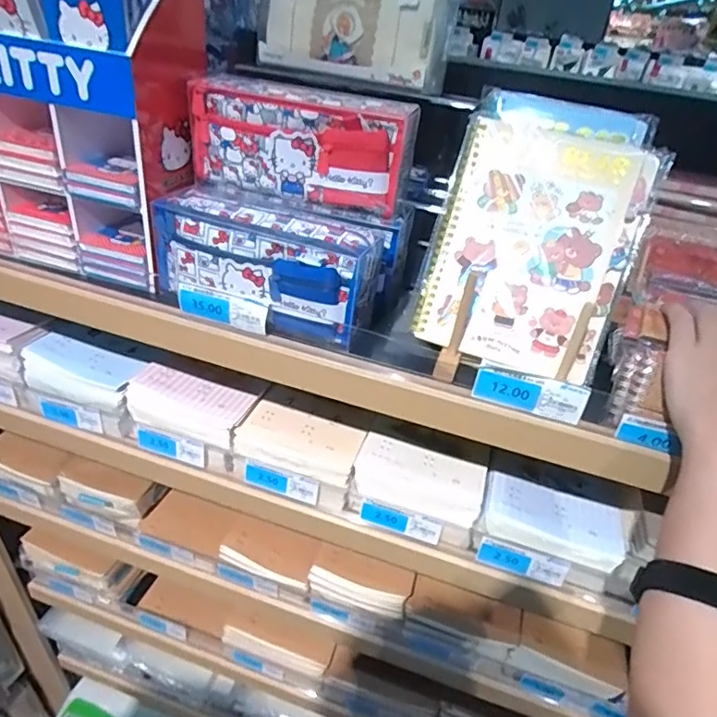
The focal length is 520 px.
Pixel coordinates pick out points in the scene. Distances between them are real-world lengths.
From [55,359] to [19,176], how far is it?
0.814 feet

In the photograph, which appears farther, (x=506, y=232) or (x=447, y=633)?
(x=447, y=633)

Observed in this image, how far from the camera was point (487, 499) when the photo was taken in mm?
587

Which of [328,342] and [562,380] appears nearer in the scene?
[562,380]

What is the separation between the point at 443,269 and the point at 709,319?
226mm

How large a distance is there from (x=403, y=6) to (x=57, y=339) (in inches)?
23.24

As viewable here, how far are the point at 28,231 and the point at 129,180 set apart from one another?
14.9cm

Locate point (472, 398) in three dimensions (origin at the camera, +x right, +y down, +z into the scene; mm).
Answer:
(106, 37, 485)

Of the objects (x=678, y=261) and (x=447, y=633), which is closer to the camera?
(x=678, y=261)

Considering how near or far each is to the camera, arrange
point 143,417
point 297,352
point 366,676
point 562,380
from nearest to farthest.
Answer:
point 562,380, point 297,352, point 143,417, point 366,676

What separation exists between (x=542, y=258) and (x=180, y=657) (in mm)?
991

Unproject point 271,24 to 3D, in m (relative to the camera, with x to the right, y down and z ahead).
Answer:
(-0.102, -0.392, 0.612)

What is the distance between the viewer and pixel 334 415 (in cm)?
66.4

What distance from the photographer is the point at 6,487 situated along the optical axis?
33.16 inches

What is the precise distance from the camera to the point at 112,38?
45.0cm

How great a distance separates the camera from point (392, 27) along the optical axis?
559mm

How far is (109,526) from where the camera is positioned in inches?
32.46

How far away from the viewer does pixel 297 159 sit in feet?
1.747

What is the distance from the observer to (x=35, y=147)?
1.708 feet

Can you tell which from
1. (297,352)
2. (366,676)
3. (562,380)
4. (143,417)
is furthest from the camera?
(366,676)

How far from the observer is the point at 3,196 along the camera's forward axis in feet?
1.856

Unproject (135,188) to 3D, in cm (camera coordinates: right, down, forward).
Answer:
(-22.0, -16.8, 51.4)

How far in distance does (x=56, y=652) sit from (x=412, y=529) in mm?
1008
